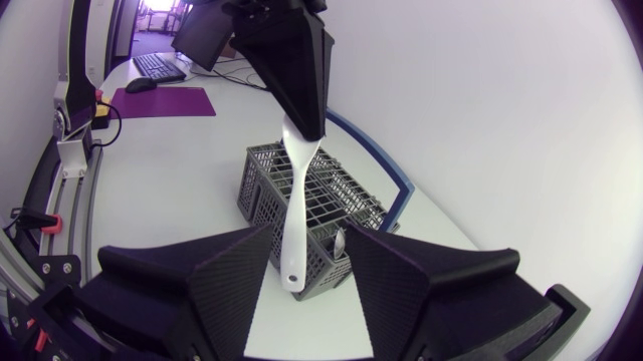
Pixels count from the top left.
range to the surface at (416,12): 646 millimetres
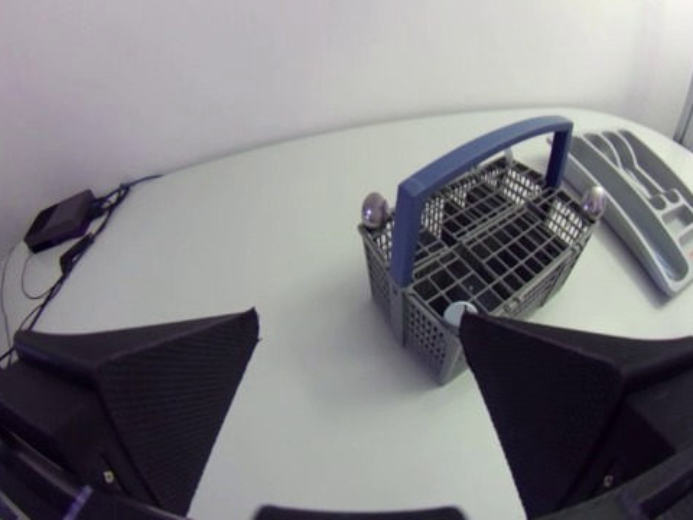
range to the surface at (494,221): 288 millimetres
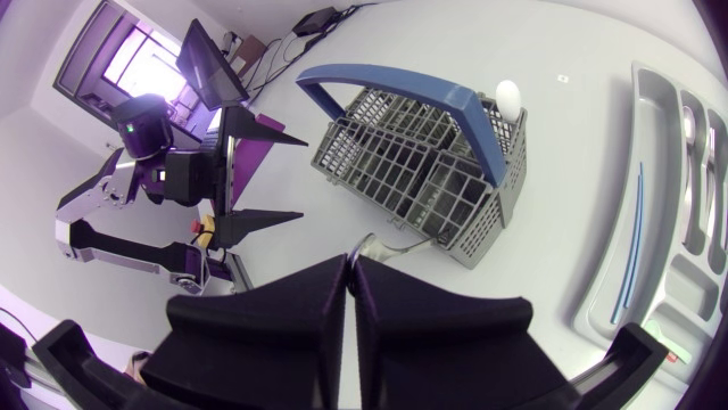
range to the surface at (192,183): 204 millimetres
